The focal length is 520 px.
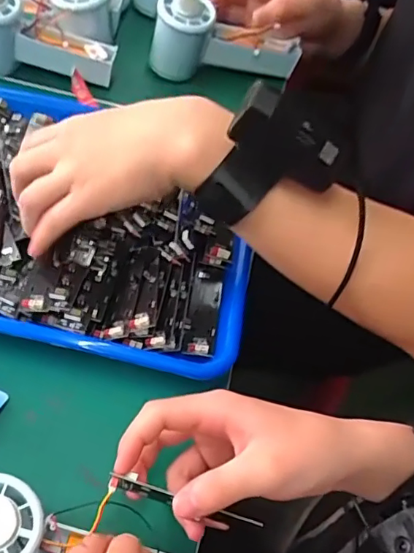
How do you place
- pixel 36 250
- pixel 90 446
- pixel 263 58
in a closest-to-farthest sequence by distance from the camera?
1. pixel 90 446
2. pixel 36 250
3. pixel 263 58

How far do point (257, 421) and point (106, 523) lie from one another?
11.2 cm

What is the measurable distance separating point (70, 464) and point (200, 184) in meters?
0.209

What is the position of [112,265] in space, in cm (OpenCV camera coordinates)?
(-7.8, -0.6, 42.1)

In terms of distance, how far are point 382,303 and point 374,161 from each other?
0.254 meters

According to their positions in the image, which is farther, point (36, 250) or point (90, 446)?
point (36, 250)

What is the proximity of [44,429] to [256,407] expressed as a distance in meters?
0.153

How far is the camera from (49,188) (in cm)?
37.2

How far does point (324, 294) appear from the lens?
1.295ft

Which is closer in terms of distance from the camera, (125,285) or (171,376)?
(171,376)

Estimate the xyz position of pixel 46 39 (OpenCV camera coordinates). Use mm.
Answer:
(-161, -222, 549)

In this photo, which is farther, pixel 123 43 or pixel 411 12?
pixel 123 43

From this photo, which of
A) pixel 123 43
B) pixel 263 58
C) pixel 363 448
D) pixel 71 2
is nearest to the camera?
pixel 363 448

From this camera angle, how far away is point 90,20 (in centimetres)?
56.1

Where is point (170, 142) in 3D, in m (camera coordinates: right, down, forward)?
(-0.027, -0.081, 0.361)

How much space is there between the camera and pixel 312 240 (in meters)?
0.370

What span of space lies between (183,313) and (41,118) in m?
0.234

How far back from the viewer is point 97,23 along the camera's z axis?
1.864 ft

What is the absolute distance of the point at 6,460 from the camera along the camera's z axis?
1.089 ft

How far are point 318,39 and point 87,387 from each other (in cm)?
46.3

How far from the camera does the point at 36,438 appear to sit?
34.4cm

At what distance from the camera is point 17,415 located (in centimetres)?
35.3

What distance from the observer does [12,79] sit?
561 millimetres
